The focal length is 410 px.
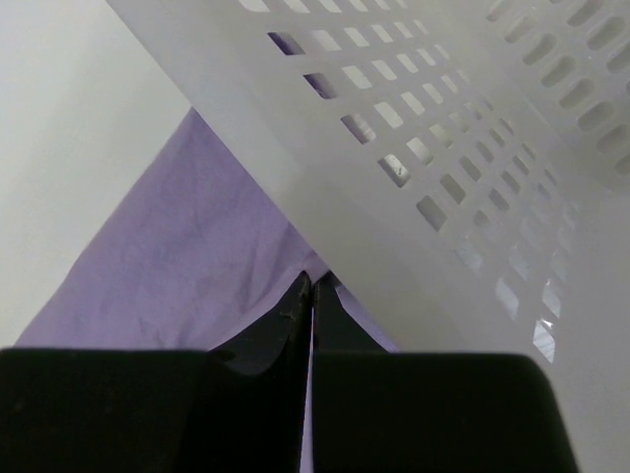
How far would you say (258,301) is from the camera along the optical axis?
0.643 feet

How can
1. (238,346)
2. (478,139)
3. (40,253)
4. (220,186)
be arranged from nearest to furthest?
(238,346)
(478,139)
(220,186)
(40,253)

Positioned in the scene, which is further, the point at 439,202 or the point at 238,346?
the point at 439,202

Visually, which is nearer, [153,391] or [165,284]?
[153,391]

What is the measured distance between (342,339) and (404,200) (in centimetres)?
3.7

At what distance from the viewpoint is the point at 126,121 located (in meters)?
0.212

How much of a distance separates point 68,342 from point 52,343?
0.017 m

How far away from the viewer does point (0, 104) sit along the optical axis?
0.812ft

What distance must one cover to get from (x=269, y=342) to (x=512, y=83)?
0.135 metres

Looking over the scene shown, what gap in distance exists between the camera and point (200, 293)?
8.36 inches

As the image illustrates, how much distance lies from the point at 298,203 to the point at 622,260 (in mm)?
133

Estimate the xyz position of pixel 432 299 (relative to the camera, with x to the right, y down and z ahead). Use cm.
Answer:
(2.7, 1.5, 9.3)

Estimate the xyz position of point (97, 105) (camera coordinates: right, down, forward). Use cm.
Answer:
(-11.5, -6.9, 21.7)

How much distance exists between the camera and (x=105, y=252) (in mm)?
235

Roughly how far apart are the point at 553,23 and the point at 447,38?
0.036m

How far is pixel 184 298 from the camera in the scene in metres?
0.218

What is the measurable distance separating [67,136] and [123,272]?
0.083 m

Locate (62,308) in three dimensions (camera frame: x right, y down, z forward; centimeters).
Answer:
(-16.1, 4.6, 26.6)

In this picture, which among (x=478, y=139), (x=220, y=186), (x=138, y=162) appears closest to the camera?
(x=478, y=139)

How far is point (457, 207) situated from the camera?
11.2cm

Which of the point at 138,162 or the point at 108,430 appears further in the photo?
the point at 138,162

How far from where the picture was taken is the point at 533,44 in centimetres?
14.3

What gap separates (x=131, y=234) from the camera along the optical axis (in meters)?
0.222
